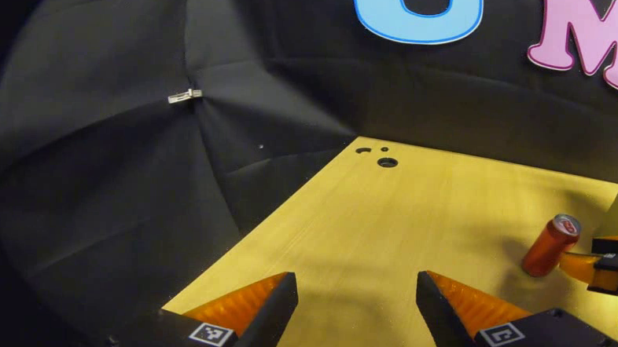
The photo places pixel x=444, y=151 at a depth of 24.6 inches.
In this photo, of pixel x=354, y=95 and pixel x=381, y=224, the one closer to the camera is pixel x=381, y=224.
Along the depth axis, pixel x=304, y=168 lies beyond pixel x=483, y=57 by 17.4 inches.
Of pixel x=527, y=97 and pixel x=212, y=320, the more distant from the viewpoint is pixel x=527, y=97.
